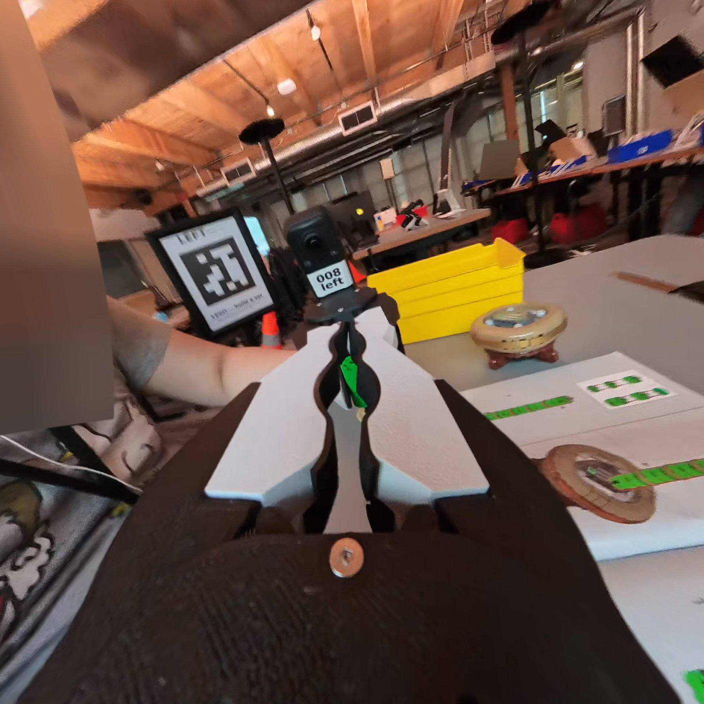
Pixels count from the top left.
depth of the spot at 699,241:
0.506 m.
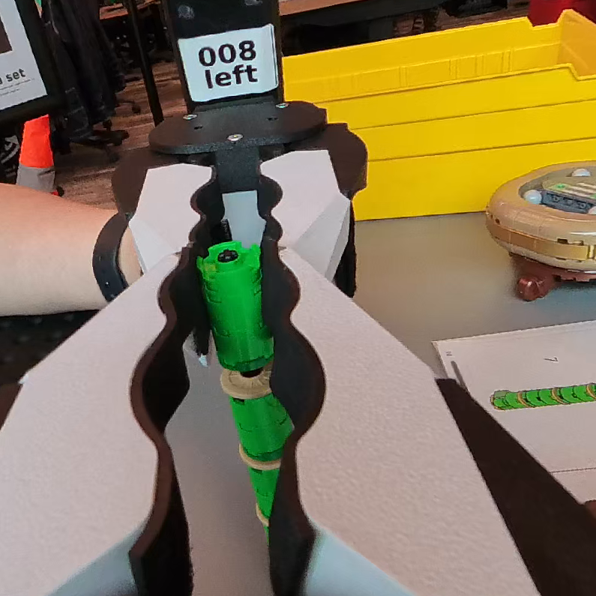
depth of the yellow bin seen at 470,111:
0.432 m.
